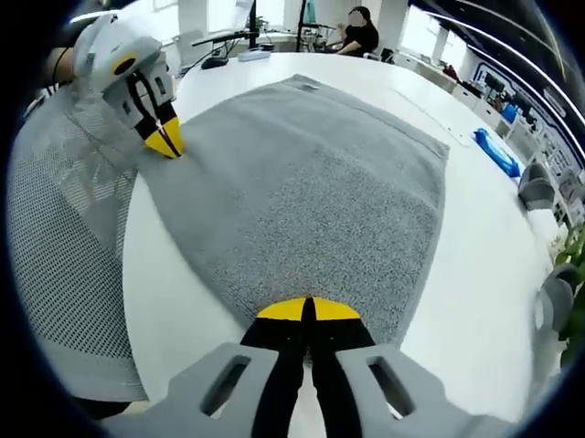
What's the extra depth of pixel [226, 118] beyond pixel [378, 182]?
I'd say 6.1 centimetres.
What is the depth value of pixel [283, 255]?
Roughly 13.7 centimetres.
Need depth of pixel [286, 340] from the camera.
6.5 centimetres.
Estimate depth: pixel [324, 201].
Around 16.7 centimetres.
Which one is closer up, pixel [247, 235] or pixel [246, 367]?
pixel [246, 367]
